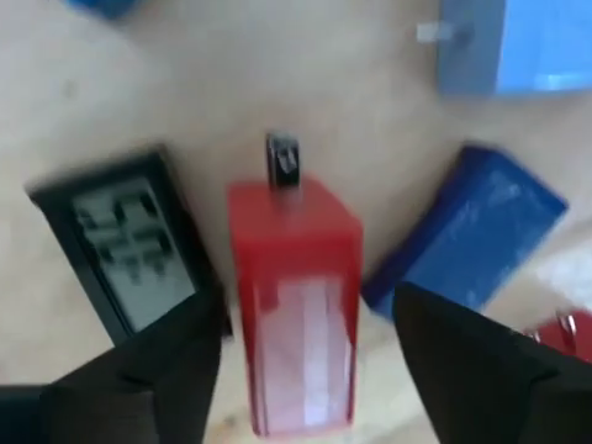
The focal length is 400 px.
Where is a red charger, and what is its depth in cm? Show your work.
Location: (295, 228)
Edge pixels: (238, 290), (359, 276)
Span in pixels = sqrt((359 - 238)**2 + (290 - 276)**2) = 122 px
Physical span ~ 2.7 cm
Depth = focal length * physical span / span in pixels = 400 * 2.7 / 122 = 8.9 cm
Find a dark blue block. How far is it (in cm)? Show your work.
Location: (495, 211)
Edge pixels: (421, 218), (503, 279)
Span in pixels = sqrt((503 - 421)**2 + (279 - 218)**2) = 102 px
Physical span ~ 3.3 cm
Depth = focal length * physical span / span in pixels = 400 * 3.3 / 102 = 12.9 cm
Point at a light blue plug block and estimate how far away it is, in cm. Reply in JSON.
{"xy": [528, 47], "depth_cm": 9.2}
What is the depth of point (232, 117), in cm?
11.5
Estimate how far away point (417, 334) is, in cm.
9.1
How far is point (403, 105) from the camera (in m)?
0.12
